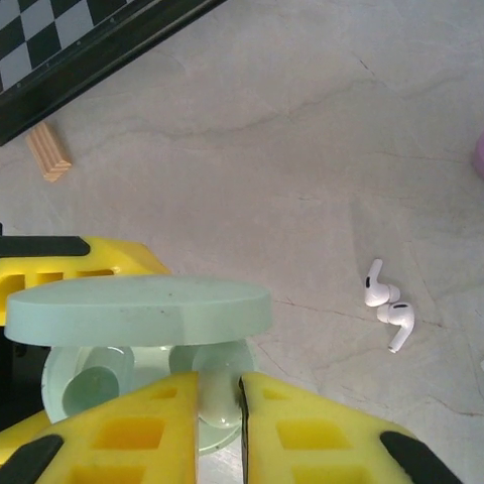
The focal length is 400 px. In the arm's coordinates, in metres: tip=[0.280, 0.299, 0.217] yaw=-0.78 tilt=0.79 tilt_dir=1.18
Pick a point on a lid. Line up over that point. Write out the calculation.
Lid: pixel (138, 308)
Going straight down, the gripper lands at: (220, 392)
Offset right in the picture: about -0.004 m
Offset up in the picture: about 0.017 m
Picture right, in the arm's axes = (cos(yaw), sin(yaw)) = (cos(-0.78), sin(-0.78)) = (0.711, -0.703)
Picture up, in the arm's axes = (-sin(yaw), cos(yaw)) = (0.703, 0.711)
Move = offset right * picture right + offset up * picture up = -0.004 * (0.711, -0.703) + 0.017 * (0.703, 0.711) = (0.009, 0.015) m
Goal = tip + move = (0.280, 0.299) + (0.009, 0.015) = (0.289, 0.314) m
Distance to move = sqrt(0.009^2 + 0.015^2) = 0.017 m
Lined up already (within 0.02 m)? 0.017 < 0.02, so yes
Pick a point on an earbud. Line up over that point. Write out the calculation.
Earbud: pixel (379, 293)
Going straight down, the gripper lands at: (220, 392)
Offset right in the picture: about 0.041 m
Offset up in the picture: about 0.044 m
Picture right, in the arm's axes = (cos(yaw), sin(yaw)) = (cos(-0.78), sin(-0.78)) = (0.711, -0.703)
Picture up, in the arm's axes = (-sin(yaw), cos(yaw)) = (0.703, 0.711)
Move = offset right * picture right + offset up * picture up = 0.041 * (0.711, -0.703) + 0.044 * (0.703, 0.711) = (0.060, 0.002) m
Goal = tip + move = (0.280, 0.299) + (0.060, 0.002) = (0.340, 0.301) m
Distance to move = sqrt(0.060^2 + 0.002^2) = 0.060 m
Lined up already (within 0.02 m)? 0.060 >= 0.02, so no
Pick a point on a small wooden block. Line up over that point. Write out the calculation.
Small wooden block: pixel (49, 153)
Going straight down, the gripper lands at: (220, 392)
Offset right in the picture: about -0.251 m
Offset up in the picture: about 0.203 m
Picture right, in the arm's axes = (cos(yaw), sin(yaw)) = (cos(-0.78), sin(-0.78)) = (0.711, -0.703)
Picture up, in the arm's axes = (-sin(yaw), cos(yaw)) = (0.703, 0.711)
Move = offset right * picture right + offset up * picture up = -0.251 * (0.711, -0.703) + 0.203 * (0.703, 0.711) = (-0.036, 0.321) m
Goal = tip + move = (0.280, 0.299) + (-0.036, 0.321) = (0.244, 0.620) m
Distance to move = sqrt((-0.036)^2 + 0.321^2) = 0.323 m
Lined up already (within 0.02 m)? 0.323 >= 0.02, so no
